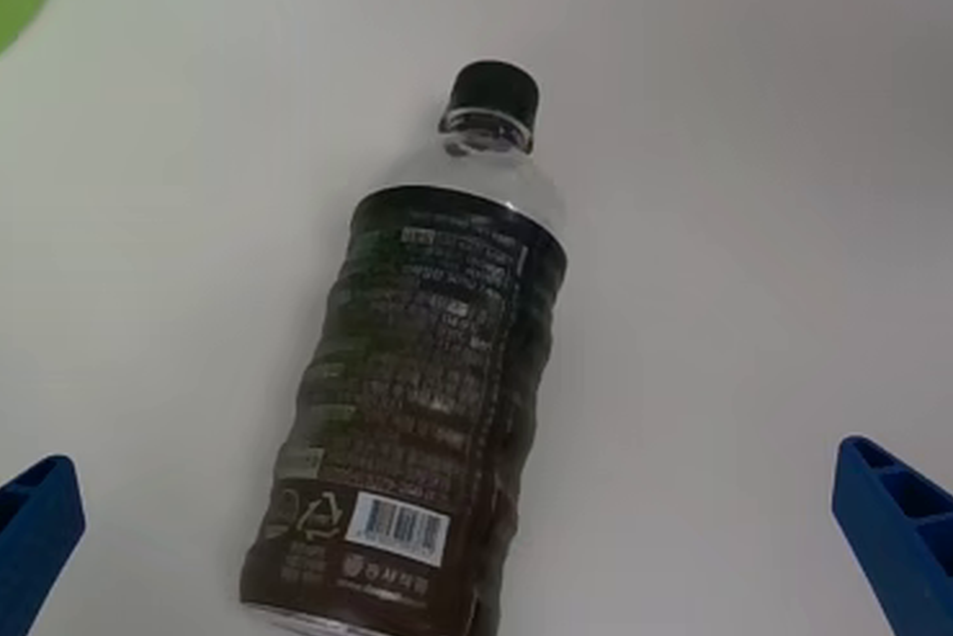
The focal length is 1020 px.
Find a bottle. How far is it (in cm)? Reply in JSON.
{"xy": [418, 405], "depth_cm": 26.2}
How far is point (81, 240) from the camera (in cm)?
34.6
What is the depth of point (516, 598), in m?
0.290
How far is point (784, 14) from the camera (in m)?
0.415
